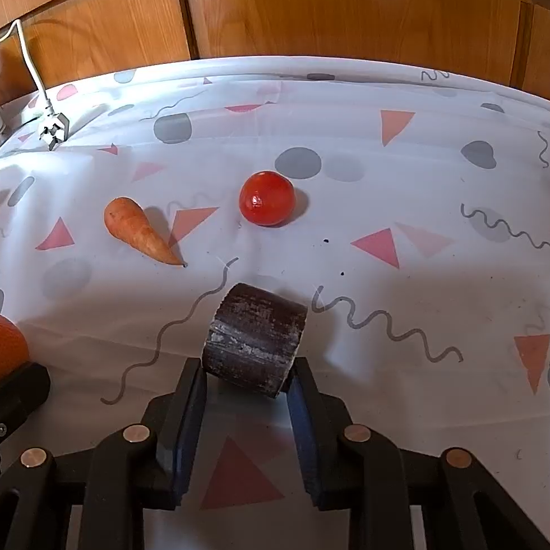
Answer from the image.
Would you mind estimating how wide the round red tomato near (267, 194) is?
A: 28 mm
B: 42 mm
A: 28 mm
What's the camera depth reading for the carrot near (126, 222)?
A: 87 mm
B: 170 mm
B: 170 mm
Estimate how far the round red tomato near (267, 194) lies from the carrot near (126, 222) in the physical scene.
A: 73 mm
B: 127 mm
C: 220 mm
A: 73 mm
